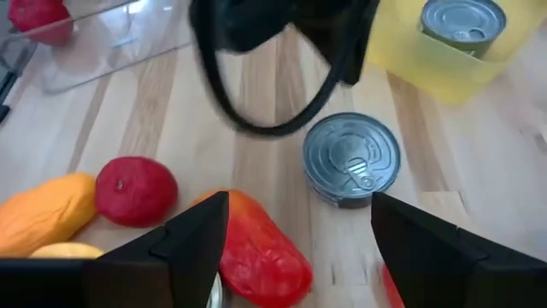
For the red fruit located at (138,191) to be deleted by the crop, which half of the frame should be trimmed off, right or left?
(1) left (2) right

1

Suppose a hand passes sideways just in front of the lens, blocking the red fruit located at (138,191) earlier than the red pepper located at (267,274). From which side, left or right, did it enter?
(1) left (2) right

1

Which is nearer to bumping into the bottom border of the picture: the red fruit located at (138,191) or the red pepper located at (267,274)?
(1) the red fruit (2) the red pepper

2

